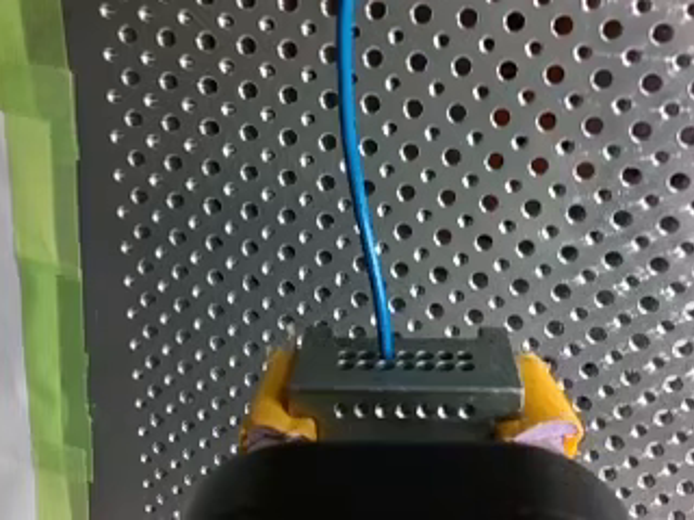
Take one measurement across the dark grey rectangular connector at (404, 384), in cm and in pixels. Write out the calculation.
True size ≈ 4.0 cm
Edge pixels: (289, 383), (521, 386)
Size in the image = √((521 - 289)² + (386 - 383)²) = 232 px
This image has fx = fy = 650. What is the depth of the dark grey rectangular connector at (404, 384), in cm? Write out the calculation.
Distance from the camera = focal length × true size / size in the image = 650 × 4.0 / 232 = 11.2 cm
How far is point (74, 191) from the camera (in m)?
0.349
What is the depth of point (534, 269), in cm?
31.6
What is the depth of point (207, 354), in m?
0.371
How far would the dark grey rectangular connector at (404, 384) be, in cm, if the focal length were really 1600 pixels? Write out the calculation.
Distance from the camera = focal length × true size / size in the image = 1600 × 4.0 / 232 = 27.6 cm
